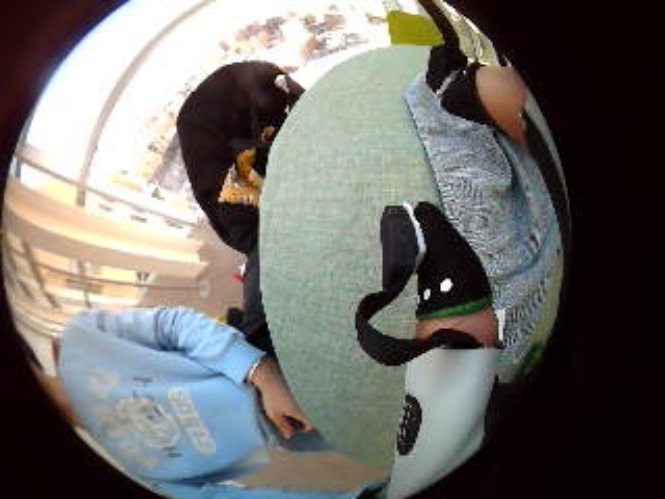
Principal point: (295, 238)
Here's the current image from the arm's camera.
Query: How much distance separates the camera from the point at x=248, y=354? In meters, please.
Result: 0.242m
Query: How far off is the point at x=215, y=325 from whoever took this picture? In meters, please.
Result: 0.291m
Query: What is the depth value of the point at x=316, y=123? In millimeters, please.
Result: 196mm
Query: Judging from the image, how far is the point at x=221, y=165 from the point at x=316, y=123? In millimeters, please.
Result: 356mm
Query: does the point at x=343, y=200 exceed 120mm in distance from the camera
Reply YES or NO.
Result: YES
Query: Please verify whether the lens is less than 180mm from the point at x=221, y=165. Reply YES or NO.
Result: NO
